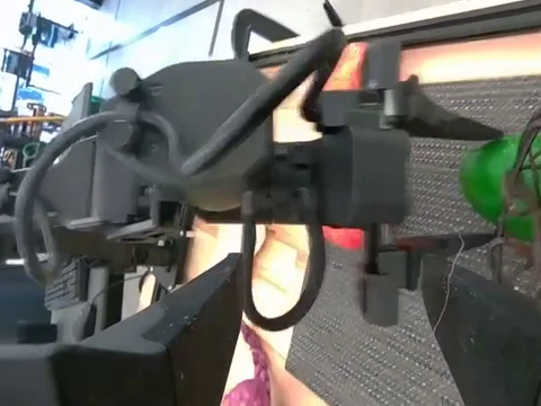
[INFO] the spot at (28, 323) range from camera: 1256mm
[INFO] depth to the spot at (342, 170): 182mm
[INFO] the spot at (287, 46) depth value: 530mm
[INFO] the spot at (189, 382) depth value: 67mm
